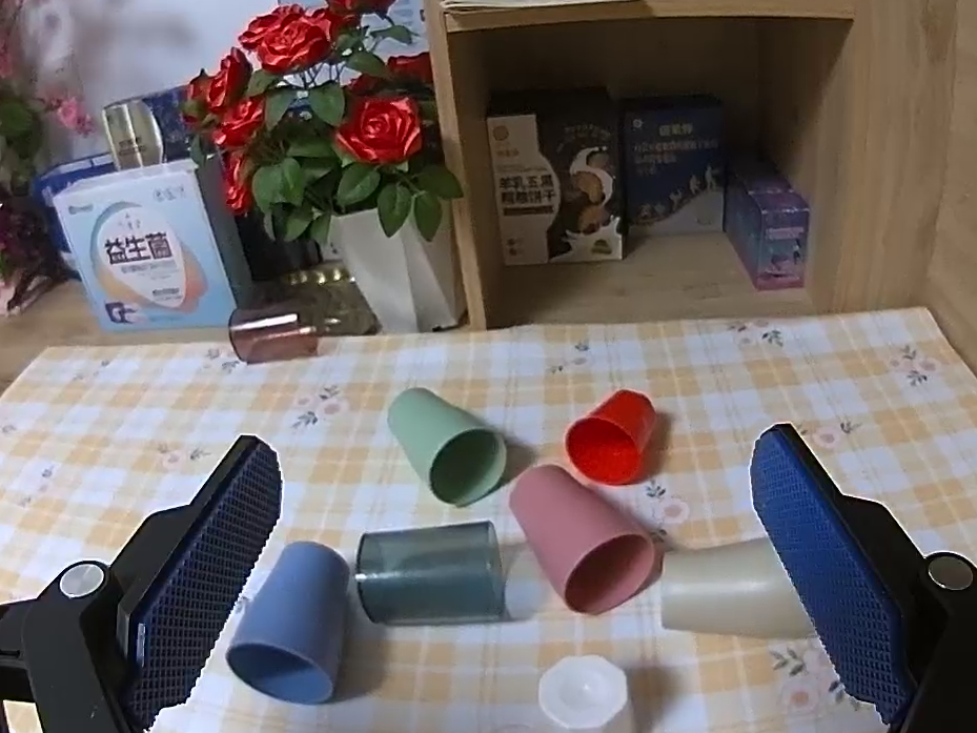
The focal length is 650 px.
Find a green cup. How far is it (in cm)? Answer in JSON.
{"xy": [429, 427], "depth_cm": 50.2}
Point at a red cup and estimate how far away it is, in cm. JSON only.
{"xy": [547, 507], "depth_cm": 42.3}
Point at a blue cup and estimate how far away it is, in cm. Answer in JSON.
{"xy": [289, 640], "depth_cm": 32.4}
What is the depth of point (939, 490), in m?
0.435
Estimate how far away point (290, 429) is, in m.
0.611
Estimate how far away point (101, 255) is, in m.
0.818
